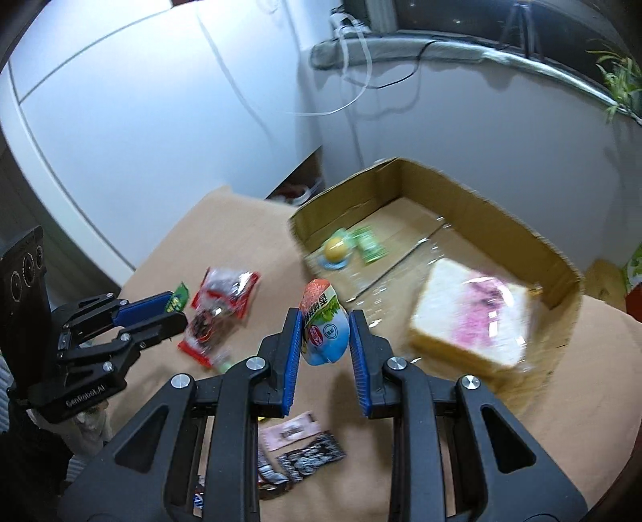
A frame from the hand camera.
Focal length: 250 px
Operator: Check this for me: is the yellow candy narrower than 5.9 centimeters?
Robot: yep
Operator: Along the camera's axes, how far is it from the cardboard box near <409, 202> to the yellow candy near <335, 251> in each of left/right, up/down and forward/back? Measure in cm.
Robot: 9.9 centimeters to the left, 6.4 centimeters down, 4.6 centimeters back
